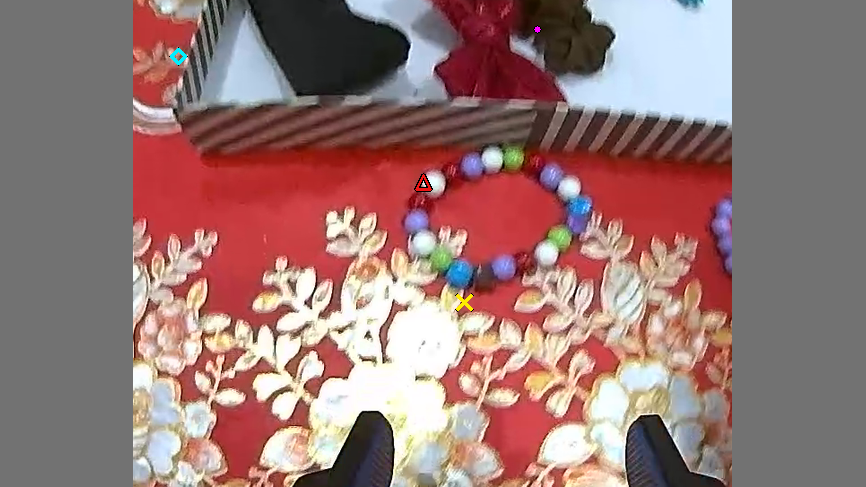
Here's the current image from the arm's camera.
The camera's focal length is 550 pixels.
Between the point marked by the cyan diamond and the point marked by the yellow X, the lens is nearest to the point marked by the yellow X.
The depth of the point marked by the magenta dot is 9.9 in.
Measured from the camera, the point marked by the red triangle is 8.8 in away.
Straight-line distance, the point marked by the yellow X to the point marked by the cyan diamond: 7.7 in.
